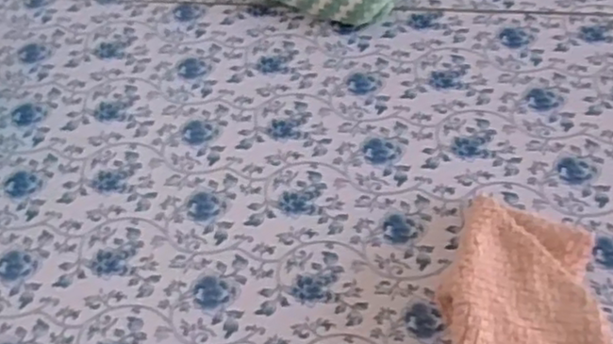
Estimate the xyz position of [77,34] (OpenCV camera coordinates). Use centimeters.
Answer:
(-18.9, -11.4, 54.2)

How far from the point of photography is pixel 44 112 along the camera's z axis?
1.657 feet

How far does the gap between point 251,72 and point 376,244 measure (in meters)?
0.171

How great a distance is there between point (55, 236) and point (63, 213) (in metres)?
0.017

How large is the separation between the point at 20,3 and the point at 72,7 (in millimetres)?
48

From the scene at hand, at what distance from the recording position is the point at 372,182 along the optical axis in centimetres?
46.3

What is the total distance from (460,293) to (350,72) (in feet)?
0.661

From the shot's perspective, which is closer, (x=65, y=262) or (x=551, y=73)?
(x=65, y=262)

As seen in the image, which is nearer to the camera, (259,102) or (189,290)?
(189,290)

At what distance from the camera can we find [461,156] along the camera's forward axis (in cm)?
46.8

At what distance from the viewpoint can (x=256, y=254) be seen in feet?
1.450

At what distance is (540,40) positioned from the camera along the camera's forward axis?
1.686 feet

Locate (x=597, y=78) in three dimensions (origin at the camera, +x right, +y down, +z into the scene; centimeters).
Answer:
(22.0, -7.1, 49.3)

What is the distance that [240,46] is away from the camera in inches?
20.81

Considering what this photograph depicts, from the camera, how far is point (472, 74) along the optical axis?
1.644 ft

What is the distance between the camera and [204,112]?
499 mm

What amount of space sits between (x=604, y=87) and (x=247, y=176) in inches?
10.76

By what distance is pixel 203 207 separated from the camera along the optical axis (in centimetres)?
46.1

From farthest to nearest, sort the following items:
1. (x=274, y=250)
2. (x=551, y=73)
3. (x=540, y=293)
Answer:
(x=551, y=73) > (x=274, y=250) > (x=540, y=293)

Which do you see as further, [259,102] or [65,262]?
[259,102]

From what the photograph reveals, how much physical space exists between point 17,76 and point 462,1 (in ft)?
1.197

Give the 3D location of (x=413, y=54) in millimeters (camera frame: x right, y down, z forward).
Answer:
(84, -93, 514)

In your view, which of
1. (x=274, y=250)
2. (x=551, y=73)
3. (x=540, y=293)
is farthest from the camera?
(x=551, y=73)
